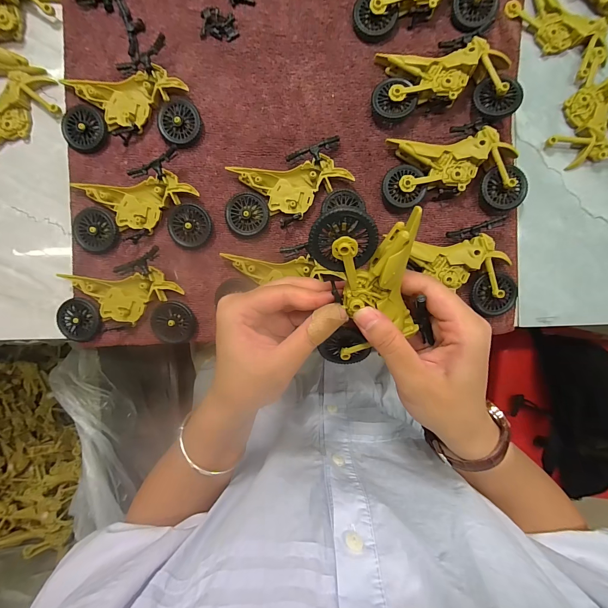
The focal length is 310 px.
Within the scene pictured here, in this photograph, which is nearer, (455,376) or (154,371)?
(455,376)

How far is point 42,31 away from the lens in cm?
27.4

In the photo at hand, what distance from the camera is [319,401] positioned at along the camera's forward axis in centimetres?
35.0

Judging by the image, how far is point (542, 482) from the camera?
0.822 ft

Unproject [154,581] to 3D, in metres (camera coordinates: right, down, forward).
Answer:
(-0.090, 0.167, 0.185)

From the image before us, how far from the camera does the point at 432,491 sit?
22.6 cm

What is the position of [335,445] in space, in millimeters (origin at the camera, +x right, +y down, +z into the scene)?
(31, 139, 302)

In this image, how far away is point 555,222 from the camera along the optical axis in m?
0.278

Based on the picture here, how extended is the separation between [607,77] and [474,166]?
0.489ft

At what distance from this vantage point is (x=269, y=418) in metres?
0.357

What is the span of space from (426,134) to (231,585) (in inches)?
13.84

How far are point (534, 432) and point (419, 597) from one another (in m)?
0.526

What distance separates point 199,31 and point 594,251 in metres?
0.401

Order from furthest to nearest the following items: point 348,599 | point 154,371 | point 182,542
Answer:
1. point 154,371
2. point 182,542
3. point 348,599

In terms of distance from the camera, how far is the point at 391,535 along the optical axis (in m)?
0.197

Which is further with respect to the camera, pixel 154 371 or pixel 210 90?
pixel 154 371

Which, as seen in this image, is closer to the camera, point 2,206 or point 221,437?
point 221,437

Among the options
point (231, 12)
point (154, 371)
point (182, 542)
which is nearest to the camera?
point (182, 542)

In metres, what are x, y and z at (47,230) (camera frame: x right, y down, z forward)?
(-0.234, -0.067, 0.280)

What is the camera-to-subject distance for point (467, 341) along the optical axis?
176 millimetres

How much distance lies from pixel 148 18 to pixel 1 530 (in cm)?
83.4

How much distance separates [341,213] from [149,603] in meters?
0.242

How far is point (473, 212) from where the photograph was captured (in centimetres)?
27.1
